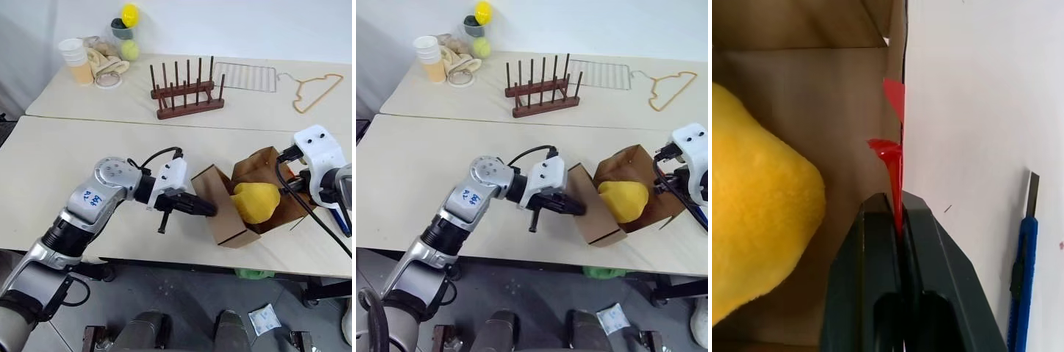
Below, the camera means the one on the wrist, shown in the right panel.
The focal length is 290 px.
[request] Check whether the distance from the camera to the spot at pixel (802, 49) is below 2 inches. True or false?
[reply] false
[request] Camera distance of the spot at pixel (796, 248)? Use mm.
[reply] 100 millimetres
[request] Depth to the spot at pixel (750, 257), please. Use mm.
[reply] 90 millimetres
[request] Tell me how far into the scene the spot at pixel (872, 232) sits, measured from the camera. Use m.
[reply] 0.067 metres
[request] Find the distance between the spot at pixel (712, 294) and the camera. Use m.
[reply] 0.085 metres
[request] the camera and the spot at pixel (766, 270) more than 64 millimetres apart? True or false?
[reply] true
